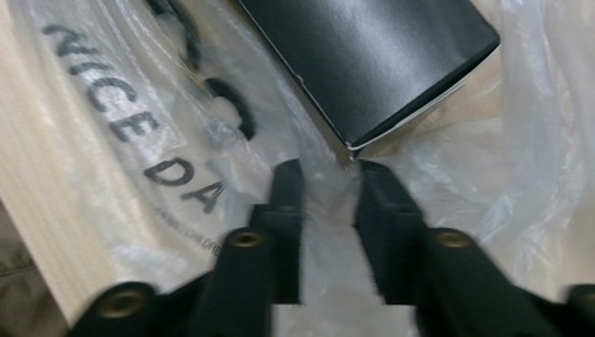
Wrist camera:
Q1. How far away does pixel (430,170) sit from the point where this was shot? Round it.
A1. Pixel (430,170) lies at roughly 12 centimetres from the camera.

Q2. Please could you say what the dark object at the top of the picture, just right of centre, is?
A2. A black box

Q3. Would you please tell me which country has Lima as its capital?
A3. Peru

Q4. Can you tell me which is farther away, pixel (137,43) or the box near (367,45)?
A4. When pixel (137,43) and the box near (367,45) are compared by camera distance, the farther is pixel (137,43).

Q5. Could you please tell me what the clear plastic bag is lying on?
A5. A light wood-coloured surface

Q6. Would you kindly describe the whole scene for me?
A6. A black box sits at the top of the view with a crumpled, translucent plastic bag around it, on a light wood-coloured surface. The bag has dark printed lettering, including the words "NICE DA". Two black gripper fingers reach in from the bottom of the picture.

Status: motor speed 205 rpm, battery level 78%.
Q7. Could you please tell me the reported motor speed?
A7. 205 rpm

